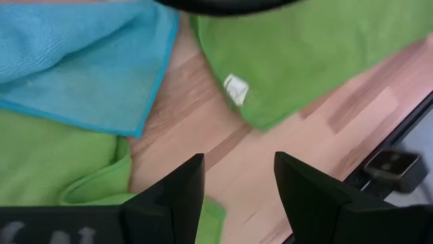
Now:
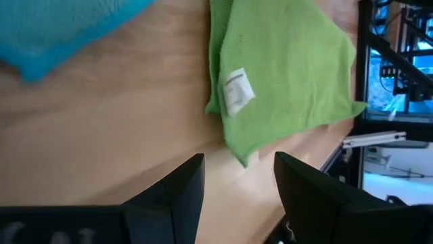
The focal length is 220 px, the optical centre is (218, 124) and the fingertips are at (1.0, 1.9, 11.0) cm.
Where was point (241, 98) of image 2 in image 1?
[237, 93]
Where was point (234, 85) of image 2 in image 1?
[229, 87]
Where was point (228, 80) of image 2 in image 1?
[225, 86]
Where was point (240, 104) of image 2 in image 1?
[240, 96]
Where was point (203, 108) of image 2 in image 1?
[228, 107]
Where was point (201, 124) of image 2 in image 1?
[232, 117]
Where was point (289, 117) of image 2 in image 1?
[329, 69]
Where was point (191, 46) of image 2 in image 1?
[202, 76]
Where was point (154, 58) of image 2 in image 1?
[184, 97]
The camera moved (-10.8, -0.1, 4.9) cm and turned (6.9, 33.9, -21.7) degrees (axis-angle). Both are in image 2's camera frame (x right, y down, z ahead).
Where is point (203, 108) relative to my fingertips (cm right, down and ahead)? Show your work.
Same point in image 1: (228, 107)
Lens distortion: small
Corrected for the turn = (228, 107) rotated by (-6.9, -33.9, 21.7) degrees = (89, 111)
Parallax in x = 89 - 203 = -114 px
Pixels from centre = 89 - 218 = -129 px
Depth = (focal length × move right - pixels from centre × move ahead) / parallax = (220 × (-10.8) - (-129) × 4.9) / (-114) = (-2376 - (-632.1)) / (-114) = -1743.9 / (-114) = 15.3 cm
Right of the camera = (x - centre x) × depth / focal length = (203 - 218) × 15.3 / 220 = -1.0 cm
Down from the camera = (y - centre y) × depth / focal length = (108 - 124) × 15.3 / 220 = -1.1 cm
Offset = (right, down, depth) - fingertips = (-1.0, -1.1, 15.3) - (1.0, 1.9, 11.0) = (-2.0, -3.0, 4.3) cm
Between the fingers? no
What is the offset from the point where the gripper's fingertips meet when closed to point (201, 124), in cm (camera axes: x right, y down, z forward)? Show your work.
Same point in image 1: (232, 117)
Lens distortion: small
Corrected for the turn = (232, 117) rotated by (-6.9, -33.9, 21.7) degrees = (89, 123)
Parallax in x = 89 - 201 = -112 px
Pixels from centre = 89 - 218 = -129 px
Depth = (focal length × move right - pixels from centre × move ahead) / parallax = (220 × (-10.8) - (-129) × 4.9) / (-112) = (-2376 - (-632.1)) / (-112) = -1743.9 / (-112) = 15.6 cm
Right of the camera = (x - centre x) × depth / focal length = (201 - 218) × 15.6 / 220 = -1.2 cm
Down from the camera = (y - centre y) × depth / focal length = (124 - 124) × 15.6 / 220 = 0.0 cm
Offset = (right, down, depth) - fingertips = (-1.2, 0.0, 15.6) - (1.0, 1.9, 11.0) = (-2.2, -1.9, 4.6) cm
Between the fingers? no
